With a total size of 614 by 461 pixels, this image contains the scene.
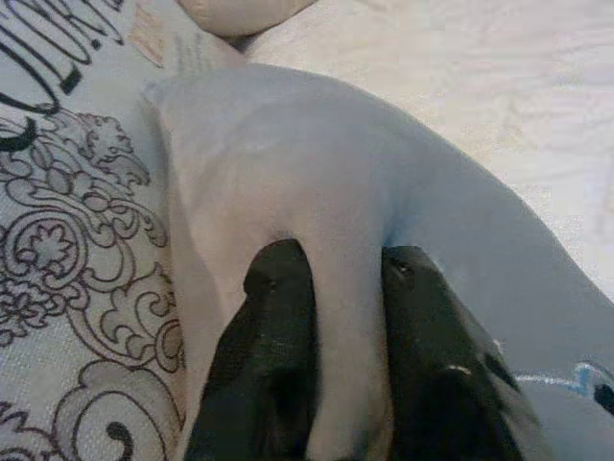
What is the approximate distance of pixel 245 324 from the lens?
0.065 metres

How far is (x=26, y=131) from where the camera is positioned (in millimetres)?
175

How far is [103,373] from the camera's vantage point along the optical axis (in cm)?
13.3

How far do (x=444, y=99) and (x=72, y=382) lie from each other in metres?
0.451

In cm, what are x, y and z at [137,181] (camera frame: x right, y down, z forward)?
(-9.2, -2.7, 20.9)

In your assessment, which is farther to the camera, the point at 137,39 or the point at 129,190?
the point at 137,39

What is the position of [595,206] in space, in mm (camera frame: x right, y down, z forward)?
(217, -21, 298)

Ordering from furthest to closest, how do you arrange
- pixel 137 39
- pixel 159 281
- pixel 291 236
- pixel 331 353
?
pixel 137 39 > pixel 159 281 > pixel 291 236 > pixel 331 353

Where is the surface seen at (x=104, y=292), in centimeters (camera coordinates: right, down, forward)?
(-7.9, 2.3, 15.2)

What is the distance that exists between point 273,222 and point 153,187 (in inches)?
5.72

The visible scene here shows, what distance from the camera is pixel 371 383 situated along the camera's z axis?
0.064 m

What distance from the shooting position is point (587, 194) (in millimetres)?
306

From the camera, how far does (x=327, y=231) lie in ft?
0.266

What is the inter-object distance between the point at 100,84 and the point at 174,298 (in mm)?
168

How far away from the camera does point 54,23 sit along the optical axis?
0.259m

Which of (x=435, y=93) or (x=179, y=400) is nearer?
(x=179, y=400)

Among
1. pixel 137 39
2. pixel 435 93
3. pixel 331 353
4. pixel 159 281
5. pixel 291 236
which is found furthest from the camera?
pixel 435 93

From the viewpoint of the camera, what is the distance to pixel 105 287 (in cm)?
15.4

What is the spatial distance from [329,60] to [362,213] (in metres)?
0.635

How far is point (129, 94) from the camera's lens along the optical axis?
272mm

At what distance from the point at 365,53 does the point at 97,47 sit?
428mm

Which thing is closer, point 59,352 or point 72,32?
point 59,352

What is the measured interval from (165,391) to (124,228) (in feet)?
0.248
